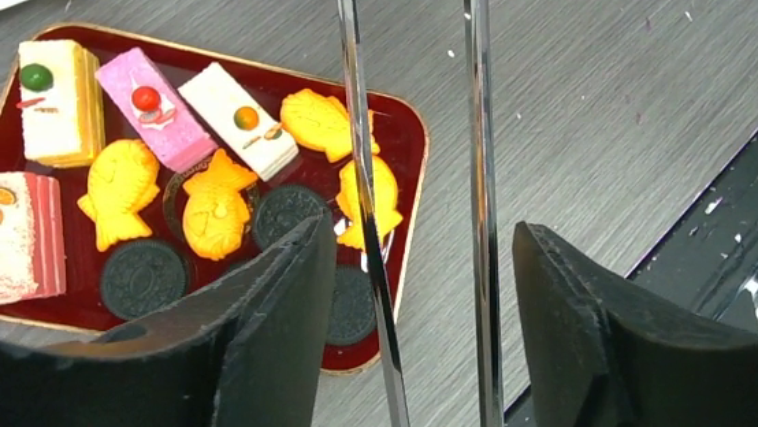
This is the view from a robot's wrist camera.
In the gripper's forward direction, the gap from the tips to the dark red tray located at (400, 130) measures 15.4 cm.
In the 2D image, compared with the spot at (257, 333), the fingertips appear higher.
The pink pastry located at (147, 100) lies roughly 20.4 cm from the fingertips.
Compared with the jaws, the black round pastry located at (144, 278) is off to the left.
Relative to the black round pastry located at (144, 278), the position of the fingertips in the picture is higher.
